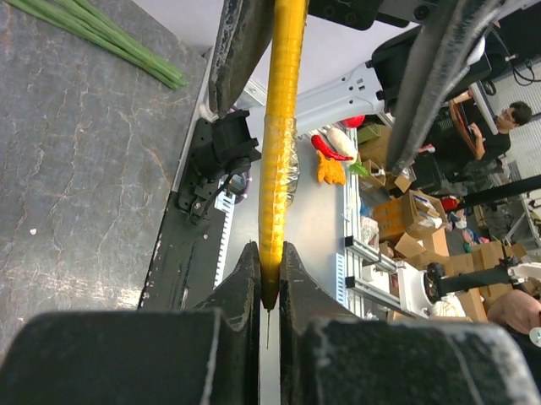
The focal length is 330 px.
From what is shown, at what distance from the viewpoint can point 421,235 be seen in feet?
8.132

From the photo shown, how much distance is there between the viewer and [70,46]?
49.1 cm

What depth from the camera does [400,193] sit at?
10.639 feet

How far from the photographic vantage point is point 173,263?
51.1 centimetres

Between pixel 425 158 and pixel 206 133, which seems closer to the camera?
pixel 206 133

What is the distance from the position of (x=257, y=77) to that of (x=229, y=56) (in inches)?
30.09

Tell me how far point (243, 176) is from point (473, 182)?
13.212 feet

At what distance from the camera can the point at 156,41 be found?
24.39 inches

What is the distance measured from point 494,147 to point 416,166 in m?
0.815

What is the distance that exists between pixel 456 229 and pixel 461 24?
4254 millimetres

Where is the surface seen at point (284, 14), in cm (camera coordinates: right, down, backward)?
(0.3, -5.7, -10.0)

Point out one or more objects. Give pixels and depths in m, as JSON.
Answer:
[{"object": "yellow utility knife", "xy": [281, 126], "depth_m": 0.109}]

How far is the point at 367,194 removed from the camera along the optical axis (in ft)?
9.328

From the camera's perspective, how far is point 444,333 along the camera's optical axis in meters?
0.033

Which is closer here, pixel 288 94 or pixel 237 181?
pixel 288 94

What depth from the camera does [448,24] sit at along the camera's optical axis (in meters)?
0.088

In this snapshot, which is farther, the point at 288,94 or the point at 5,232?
the point at 5,232

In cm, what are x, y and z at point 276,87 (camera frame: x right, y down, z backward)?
(0.0, -3.7, -10.6)
